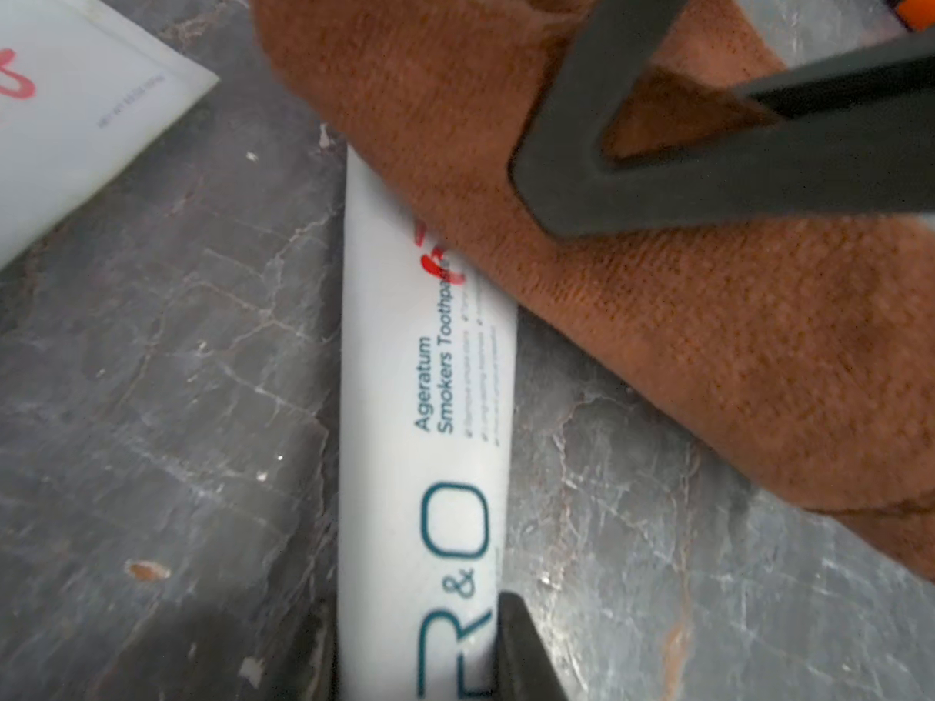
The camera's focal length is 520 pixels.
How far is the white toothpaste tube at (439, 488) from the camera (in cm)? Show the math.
Actual size ≈ 3.0 cm
Opposite edges: (339, 485), (507, 490)
Size in pixels = √((507 - 339)² + (490 - 485)²) = 168 px
Distance from the camera = focal length × actual size / size in pixels = 520 × 3.0 / 168 = 9.3 cm
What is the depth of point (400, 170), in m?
0.094
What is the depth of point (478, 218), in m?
0.095
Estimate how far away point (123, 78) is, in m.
0.116
